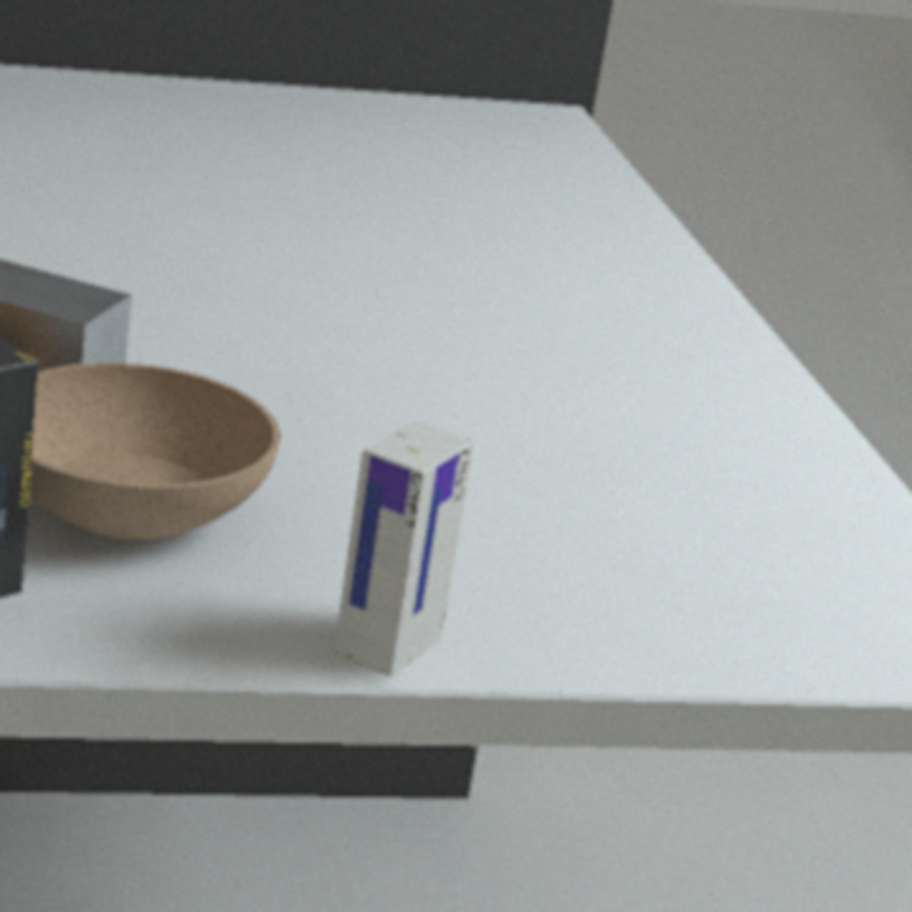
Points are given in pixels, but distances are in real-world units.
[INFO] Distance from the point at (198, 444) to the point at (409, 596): 215 mm
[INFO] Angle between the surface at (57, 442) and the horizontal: 44 degrees
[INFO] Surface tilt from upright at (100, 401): 29 degrees
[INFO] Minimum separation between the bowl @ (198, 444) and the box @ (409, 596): 84 mm
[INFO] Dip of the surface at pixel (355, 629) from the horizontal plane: 90 degrees
